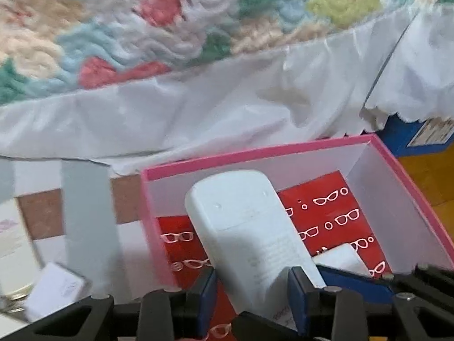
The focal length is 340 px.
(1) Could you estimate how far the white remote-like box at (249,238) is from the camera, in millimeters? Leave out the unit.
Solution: 159
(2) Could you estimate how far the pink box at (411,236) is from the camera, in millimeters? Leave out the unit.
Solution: 367
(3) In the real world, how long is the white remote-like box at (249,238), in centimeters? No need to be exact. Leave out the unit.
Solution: 7
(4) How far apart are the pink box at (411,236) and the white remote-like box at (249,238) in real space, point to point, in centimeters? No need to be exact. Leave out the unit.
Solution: 29
